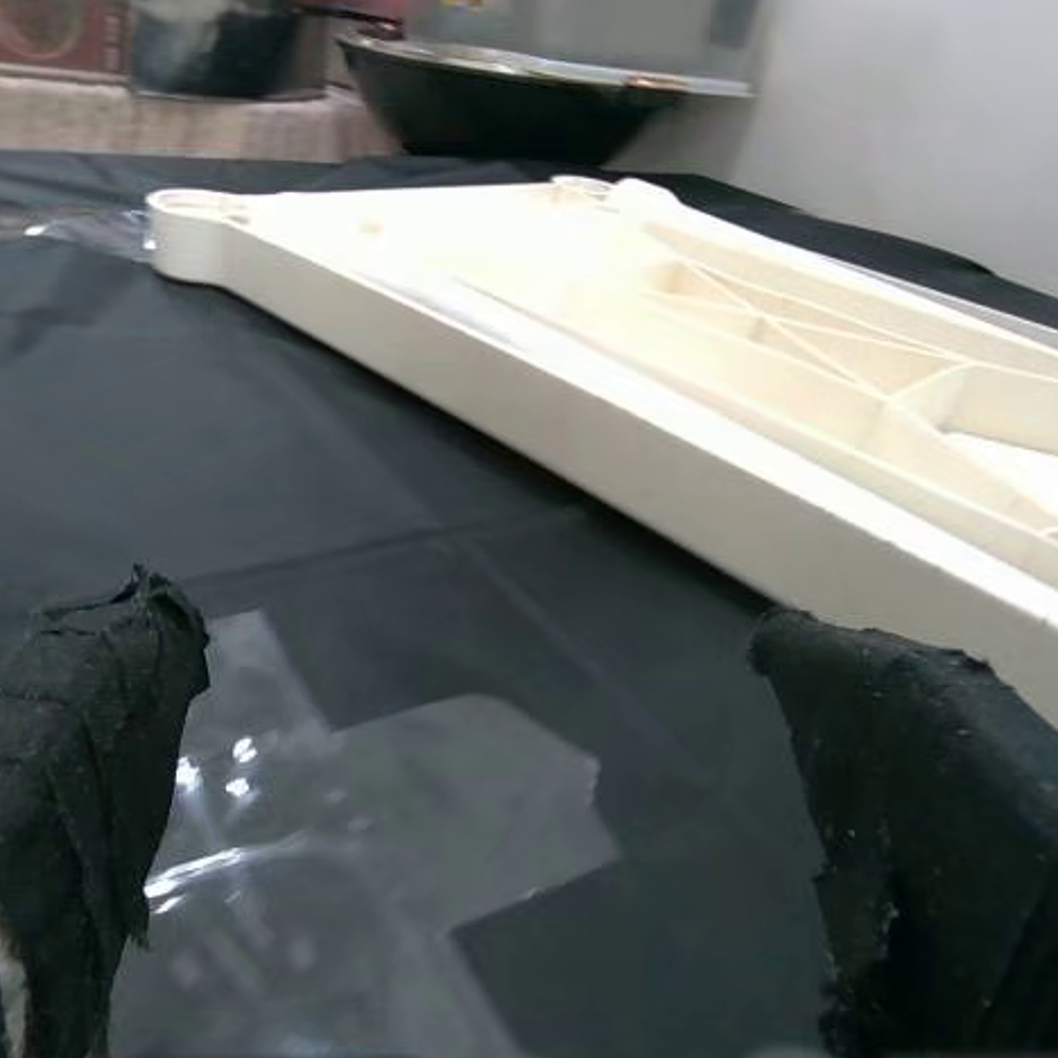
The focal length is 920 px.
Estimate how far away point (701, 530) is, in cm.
28.6
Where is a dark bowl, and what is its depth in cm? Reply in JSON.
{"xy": [503, 93], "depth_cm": 80.0}
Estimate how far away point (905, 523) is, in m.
0.253
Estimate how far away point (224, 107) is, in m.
0.972
